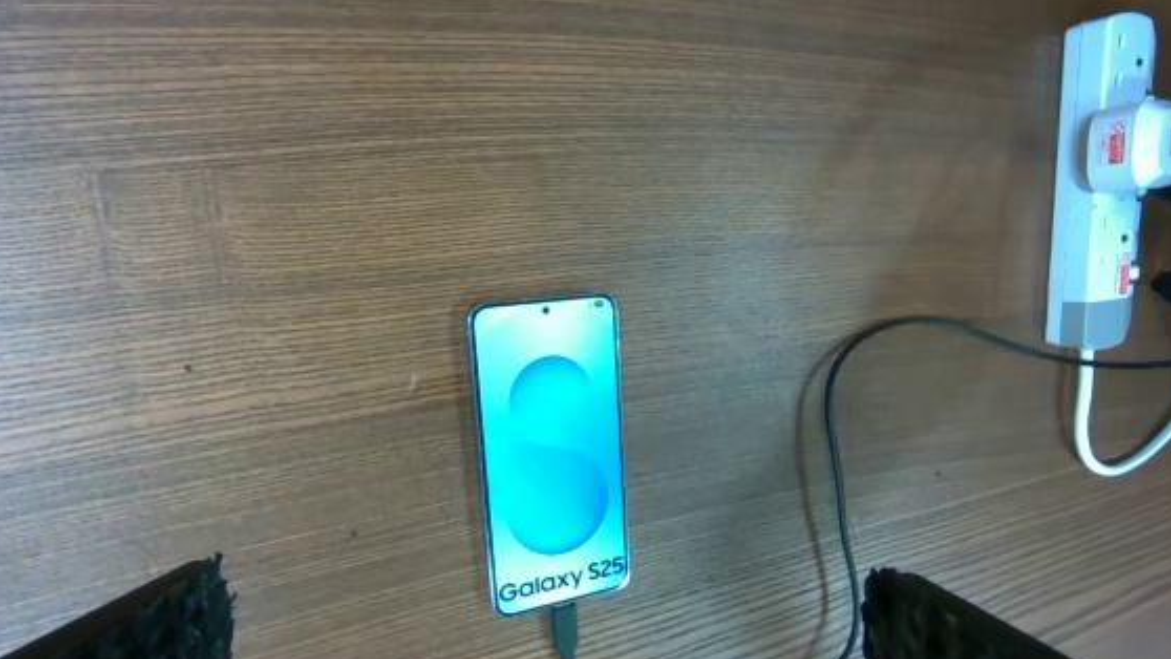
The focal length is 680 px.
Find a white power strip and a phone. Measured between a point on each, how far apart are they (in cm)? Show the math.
White power strip: at (1109, 45), depth ≈ 41.2 cm
Phone: at (544, 341), depth ≈ 30.5 cm
Offset in the image plane ≈ 39.0 cm
Depth offset = 41.2 - 30.5 = 10.7 cm
Straight-line distance = √(offset in the image plane² + depth offset²) = √(39.0² + 10.7²) = 40.4 cm
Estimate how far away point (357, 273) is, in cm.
27.8
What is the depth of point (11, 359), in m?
0.236
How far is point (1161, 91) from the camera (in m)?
0.476
